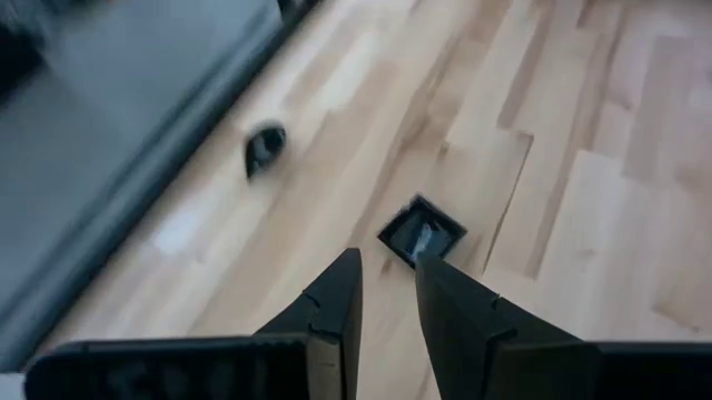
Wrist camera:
whats the distance to the small dark square plate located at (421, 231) from the gripper fingers
Roughly is fine. Say it as you would aloud. Ten inches
